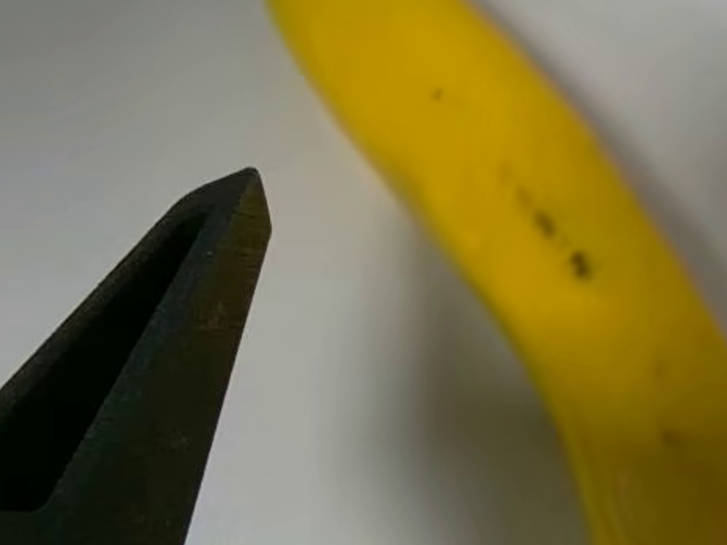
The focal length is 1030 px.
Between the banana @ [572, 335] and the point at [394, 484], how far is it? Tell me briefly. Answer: The point at [394, 484] and the banana @ [572, 335] are 48 millimetres apart.
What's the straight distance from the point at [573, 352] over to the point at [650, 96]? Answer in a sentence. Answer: distance from the point at [573, 352] to the point at [650, 96] is roughly 80 millimetres
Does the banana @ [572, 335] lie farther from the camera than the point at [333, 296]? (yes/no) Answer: no
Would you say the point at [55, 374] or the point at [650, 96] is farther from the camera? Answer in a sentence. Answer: When the point at [55, 374] and the point at [650, 96] are compared by camera distance, the farther is the point at [650, 96].
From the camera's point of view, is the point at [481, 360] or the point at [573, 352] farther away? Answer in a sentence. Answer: Comparing the point at [481, 360] and the point at [573, 352], the more distant object is the point at [481, 360].
